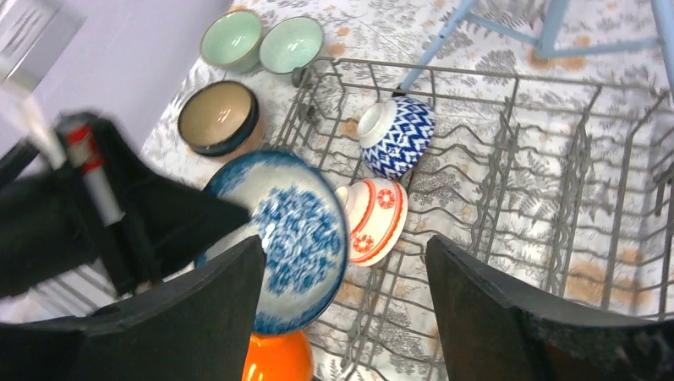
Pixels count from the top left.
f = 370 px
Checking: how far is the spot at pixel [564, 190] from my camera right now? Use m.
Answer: 0.438
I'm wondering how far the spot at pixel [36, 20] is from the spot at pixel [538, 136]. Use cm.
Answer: 50.4
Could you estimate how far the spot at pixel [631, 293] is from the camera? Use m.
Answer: 0.382
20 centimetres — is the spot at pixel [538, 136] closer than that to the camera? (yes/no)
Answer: no
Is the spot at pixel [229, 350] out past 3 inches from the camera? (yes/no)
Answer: yes
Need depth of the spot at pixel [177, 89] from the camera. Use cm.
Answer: 78.1
